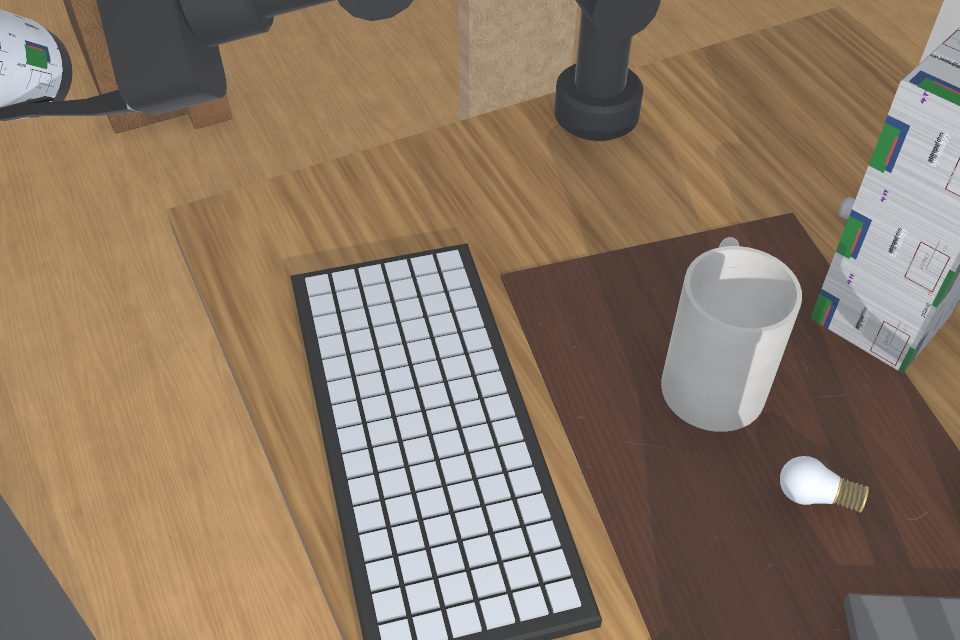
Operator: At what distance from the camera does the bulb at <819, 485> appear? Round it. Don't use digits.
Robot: sixty-two centimetres
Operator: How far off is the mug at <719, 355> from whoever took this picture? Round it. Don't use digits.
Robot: sixty-two centimetres
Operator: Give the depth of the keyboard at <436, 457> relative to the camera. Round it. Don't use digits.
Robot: sixty-four centimetres
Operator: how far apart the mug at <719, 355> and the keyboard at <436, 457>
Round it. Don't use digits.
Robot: eighteen centimetres
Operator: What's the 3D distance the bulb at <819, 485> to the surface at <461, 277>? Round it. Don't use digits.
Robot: twenty-eight centimetres
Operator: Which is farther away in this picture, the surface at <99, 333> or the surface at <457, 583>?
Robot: the surface at <99, 333>
